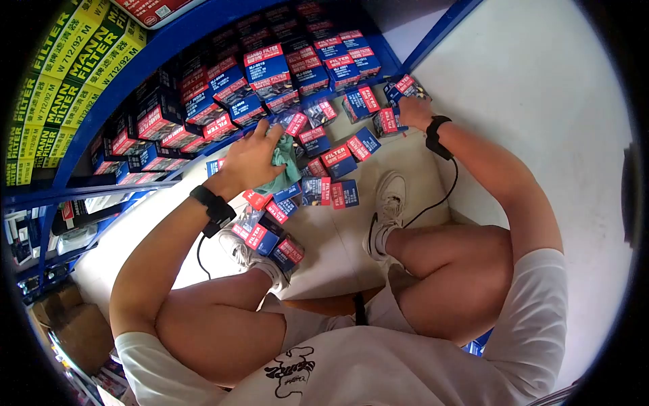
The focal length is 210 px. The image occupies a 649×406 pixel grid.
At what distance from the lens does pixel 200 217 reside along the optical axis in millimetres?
256

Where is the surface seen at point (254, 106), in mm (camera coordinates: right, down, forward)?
(-159, -212, 446)

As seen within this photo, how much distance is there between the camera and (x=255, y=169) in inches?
13.05

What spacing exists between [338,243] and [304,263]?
137 mm

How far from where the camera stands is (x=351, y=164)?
56.7cm

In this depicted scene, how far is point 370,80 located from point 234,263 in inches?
27.39

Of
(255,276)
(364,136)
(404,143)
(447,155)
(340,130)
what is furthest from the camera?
(404,143)

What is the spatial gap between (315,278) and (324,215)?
22.6 centimetres

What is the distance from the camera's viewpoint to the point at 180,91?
366mm

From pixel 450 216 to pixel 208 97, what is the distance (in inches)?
32.93

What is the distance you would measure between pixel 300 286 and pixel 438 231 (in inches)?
20.81

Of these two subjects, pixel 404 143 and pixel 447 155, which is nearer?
pixel 447 155

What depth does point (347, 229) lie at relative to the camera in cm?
67.6

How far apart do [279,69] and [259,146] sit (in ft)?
0.51

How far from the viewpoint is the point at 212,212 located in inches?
11.22

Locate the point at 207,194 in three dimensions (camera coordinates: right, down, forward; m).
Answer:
(-0.168, -0.002, 0.276)

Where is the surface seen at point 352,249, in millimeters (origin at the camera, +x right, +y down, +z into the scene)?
(105, 182, 678)

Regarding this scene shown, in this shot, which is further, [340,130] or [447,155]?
[340,130]

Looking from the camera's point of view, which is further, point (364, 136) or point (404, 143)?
point (404, 143)

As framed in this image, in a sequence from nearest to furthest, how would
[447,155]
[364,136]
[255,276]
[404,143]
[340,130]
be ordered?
[447,155]
[255,276]
[364,136]
[340,130]
[404,143]

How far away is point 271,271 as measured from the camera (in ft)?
1.86

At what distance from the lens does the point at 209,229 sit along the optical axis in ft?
1.01

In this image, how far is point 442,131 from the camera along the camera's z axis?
0.33 m
